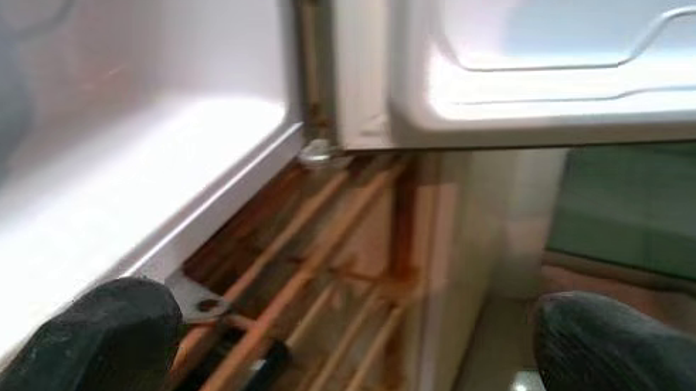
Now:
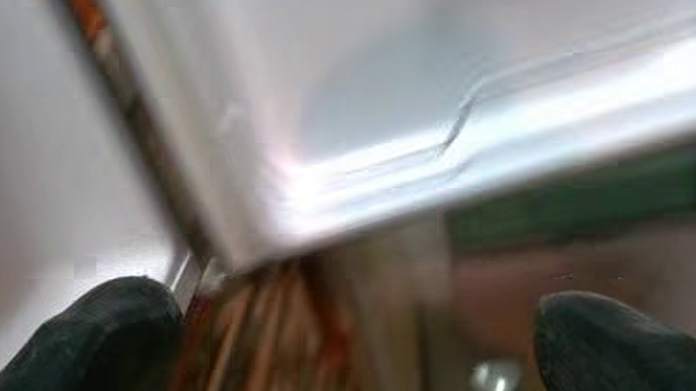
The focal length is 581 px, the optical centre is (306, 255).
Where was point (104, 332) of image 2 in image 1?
on the gripper
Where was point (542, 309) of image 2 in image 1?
on the gripper
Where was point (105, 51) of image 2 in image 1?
out of view
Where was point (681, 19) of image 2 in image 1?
out of view
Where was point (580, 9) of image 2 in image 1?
out of view
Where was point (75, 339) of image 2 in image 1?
on the gripper
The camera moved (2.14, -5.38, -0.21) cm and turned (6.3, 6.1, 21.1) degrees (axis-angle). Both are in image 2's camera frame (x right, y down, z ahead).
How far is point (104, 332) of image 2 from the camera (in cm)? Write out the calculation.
Same point in image 1: it moves with the camera, so can't triangulate
Depth: about 7.3 cm
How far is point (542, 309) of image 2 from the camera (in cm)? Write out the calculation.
Same point in image 1: it moves with the camera, so can't triangulate
Depth: about 9.9 cm
